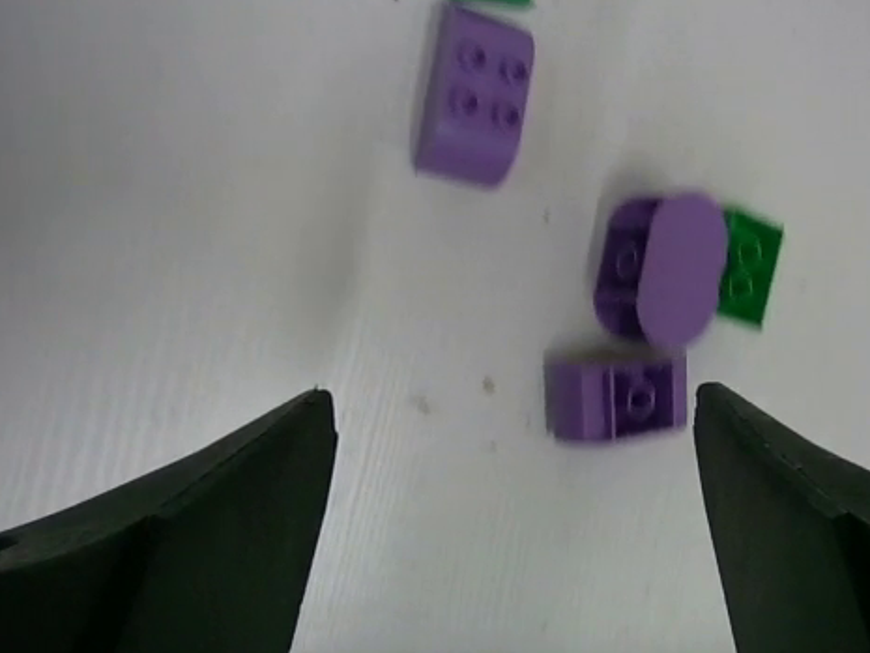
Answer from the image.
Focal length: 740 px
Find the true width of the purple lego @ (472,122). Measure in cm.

3.4cm

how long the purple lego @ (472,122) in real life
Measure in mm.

57mm

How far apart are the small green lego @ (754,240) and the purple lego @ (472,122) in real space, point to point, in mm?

136mm

